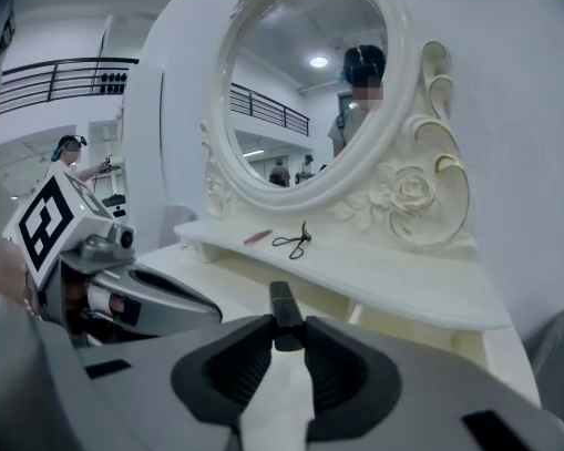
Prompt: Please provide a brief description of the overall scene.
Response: The photo shows an ornate white dressing table with a mirror in a bright, white-walled room, viewed from just behind a gripper. A pair of scissors and a small reddish object rest on its shelf. People wearing headgear are visible in the background and in the reflection.

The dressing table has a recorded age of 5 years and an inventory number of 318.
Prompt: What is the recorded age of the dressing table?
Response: 5 years

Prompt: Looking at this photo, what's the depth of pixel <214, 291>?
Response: 31.9 centimetres

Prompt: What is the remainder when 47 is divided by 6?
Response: The remainder when 47 is divided by 6 is 5.

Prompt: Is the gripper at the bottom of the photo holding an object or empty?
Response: It appears empty.

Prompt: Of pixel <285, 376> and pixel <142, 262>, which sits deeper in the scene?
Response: Pixel <142, 262>

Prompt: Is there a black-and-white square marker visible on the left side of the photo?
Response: Yes, a black-and-white square marker is visible on the left side.

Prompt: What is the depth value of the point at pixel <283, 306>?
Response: 11.7 centimetres

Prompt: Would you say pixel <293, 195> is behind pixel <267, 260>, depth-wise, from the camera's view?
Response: Yes

